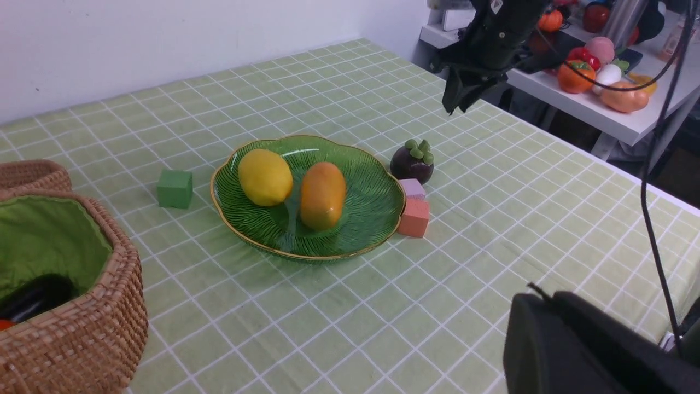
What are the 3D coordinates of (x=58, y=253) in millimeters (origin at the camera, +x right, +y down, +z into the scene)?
(-282, 48, 474)

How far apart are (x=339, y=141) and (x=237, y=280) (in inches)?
13.26

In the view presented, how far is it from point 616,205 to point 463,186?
252mm

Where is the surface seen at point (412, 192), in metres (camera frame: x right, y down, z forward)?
(0.078, -0.013, 0.656)

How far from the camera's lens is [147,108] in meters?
0.777

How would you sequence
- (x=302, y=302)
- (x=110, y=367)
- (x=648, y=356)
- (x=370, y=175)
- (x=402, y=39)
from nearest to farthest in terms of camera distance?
1. (x=648, y=356)
2. (x=110, y=367)
3. (x=302, y=302)
4. (x=370, y=175)
5. (x=402, y=39)

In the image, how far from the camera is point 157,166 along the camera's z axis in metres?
0.668

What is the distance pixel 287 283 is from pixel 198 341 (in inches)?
4.48

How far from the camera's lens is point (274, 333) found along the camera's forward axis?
500mm

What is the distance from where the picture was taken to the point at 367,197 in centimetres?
66.2

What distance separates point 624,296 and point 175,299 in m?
0.540

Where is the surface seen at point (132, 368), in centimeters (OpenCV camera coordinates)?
(-19.6, 14.7, 44.0)

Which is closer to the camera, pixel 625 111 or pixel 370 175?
pixel 370 175

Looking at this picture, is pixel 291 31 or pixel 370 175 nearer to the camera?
pixel 370 175

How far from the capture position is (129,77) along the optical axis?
2.625 ft

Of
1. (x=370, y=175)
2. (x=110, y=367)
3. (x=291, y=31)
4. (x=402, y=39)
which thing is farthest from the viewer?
(x=402, y=39)

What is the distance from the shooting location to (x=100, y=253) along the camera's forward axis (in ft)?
1.403

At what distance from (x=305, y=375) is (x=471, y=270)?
25.6 cm

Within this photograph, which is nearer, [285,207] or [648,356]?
[648,356]

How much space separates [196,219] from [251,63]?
1.523 feet

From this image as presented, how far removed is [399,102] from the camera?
946mm

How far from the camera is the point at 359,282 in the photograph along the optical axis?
57.0cm

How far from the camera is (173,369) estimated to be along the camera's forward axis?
0.455 meters
